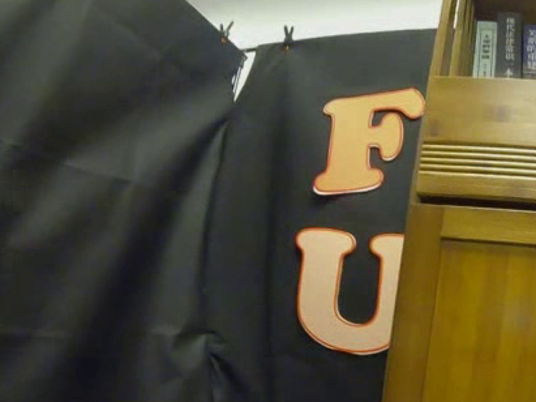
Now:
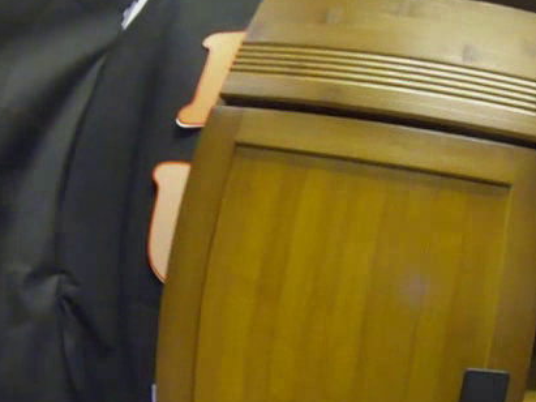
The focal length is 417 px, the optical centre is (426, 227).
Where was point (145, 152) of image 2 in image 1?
[282, 217]
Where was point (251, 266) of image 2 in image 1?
[468, 339]
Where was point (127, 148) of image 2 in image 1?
[261, 214]
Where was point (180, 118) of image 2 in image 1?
[317, 186]
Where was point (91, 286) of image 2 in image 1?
[237, 343]
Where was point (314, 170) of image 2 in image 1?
[515, 256]
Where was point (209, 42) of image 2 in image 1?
[329, 109]
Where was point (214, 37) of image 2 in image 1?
[333, 103]
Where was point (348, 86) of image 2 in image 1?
[530, 182]
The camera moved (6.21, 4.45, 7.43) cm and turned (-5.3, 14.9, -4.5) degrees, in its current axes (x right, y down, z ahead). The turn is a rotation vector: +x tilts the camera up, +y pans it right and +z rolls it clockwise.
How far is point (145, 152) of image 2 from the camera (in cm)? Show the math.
In image 1: (282, 217)
Lens distortion: too large to triangulate
Depth ≈ 82.9 cm
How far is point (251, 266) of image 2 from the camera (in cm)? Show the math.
In image 1: (468, 339)
Lens distortion: too large to triangulate
Depth ≈ 27.7 cm
